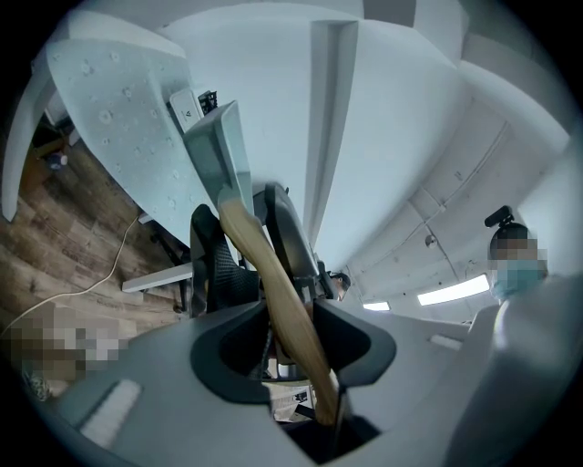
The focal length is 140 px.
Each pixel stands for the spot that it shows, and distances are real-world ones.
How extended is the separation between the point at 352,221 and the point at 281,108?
139.0 centimetres

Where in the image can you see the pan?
(219,154)

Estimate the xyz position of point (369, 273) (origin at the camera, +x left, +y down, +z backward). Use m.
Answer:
(-1.869, 0.982, -2.997)

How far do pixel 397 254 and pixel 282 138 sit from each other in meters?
2.599

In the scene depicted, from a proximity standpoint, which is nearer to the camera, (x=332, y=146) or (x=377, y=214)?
(x=332, y=146)

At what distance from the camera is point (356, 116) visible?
57.2 cm

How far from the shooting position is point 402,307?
220.7 cm

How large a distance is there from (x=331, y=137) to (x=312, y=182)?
1.326 feet

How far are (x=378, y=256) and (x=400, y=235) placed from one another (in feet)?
2.536

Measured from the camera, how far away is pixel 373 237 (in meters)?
2.479

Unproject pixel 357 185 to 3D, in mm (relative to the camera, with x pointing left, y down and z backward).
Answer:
(-560, -402, -1077)

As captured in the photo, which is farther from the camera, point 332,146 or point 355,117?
point 332,146

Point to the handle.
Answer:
[272, 283]

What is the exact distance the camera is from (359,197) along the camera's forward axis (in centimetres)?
123.5

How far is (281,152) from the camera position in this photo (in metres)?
0.816

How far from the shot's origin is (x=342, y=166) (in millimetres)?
856

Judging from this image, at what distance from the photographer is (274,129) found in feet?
2.234

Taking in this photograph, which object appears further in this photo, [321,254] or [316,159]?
[321,254]

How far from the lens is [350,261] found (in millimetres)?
3588
